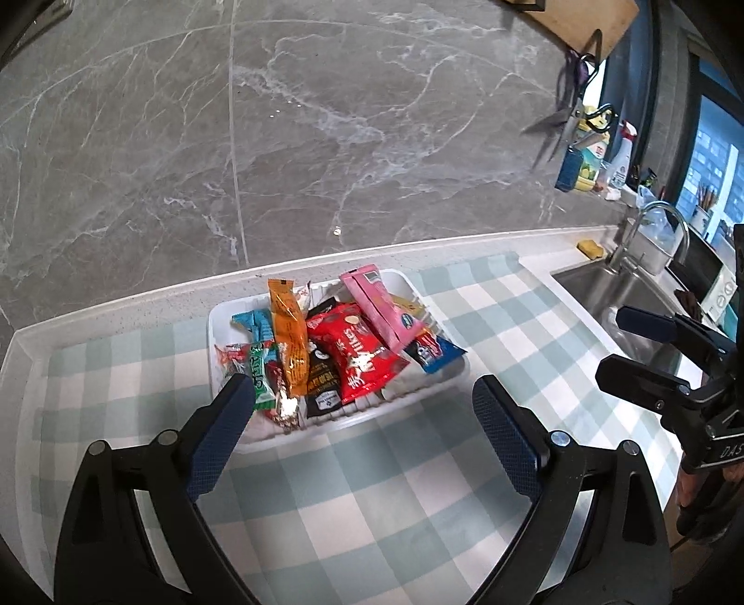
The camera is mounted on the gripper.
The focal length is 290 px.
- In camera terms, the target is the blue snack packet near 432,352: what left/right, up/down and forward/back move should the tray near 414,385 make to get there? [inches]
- 0.9 in right, 1.2 in up, 0.8 in forward
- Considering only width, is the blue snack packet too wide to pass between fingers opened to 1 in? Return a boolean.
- true
